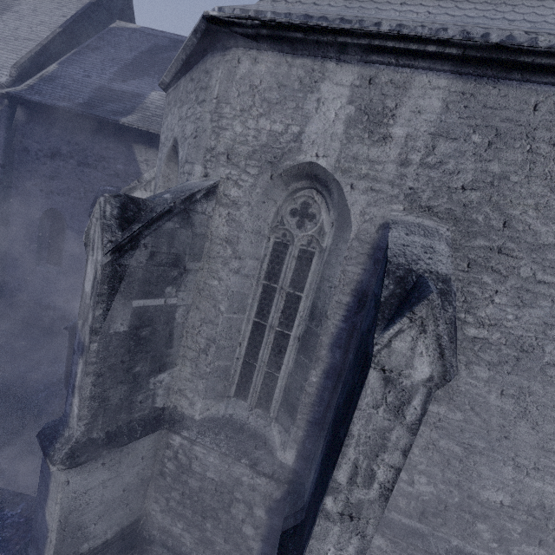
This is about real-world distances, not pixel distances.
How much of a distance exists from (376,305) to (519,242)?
1688 millimetres

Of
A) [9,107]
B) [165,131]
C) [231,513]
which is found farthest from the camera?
[9,107]

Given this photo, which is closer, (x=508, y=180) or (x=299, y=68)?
(x=508, y=180)

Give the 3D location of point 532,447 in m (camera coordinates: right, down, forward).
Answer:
(2.81, 1.87, 3.06)

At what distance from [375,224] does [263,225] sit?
56.2 inches

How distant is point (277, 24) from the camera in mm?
3043

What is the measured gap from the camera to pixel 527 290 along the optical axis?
114 inches

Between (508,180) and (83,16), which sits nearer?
(508,180)

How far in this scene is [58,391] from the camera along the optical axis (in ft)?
23.8

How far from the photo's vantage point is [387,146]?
10.2ft

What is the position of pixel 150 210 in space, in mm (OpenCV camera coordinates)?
(-1474, -780, 3219)

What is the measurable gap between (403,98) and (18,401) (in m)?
9.39

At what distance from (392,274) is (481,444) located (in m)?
2.41

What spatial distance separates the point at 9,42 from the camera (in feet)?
30.2

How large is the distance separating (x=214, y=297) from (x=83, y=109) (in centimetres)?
823

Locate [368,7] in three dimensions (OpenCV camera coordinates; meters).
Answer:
(1.09, -3.26, 3.35)

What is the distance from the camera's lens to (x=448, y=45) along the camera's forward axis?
106 inches

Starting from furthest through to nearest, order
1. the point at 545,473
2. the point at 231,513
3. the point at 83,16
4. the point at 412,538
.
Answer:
the point at 83,16 → the point at 231,513 → the point at 412,538 → the point at 545,473

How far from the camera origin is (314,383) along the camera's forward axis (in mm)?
3637

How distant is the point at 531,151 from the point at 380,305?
7.42 feet

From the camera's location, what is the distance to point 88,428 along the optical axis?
3.38 metres

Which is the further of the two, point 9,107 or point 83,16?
point 83,16

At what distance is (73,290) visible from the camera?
9.57 metres
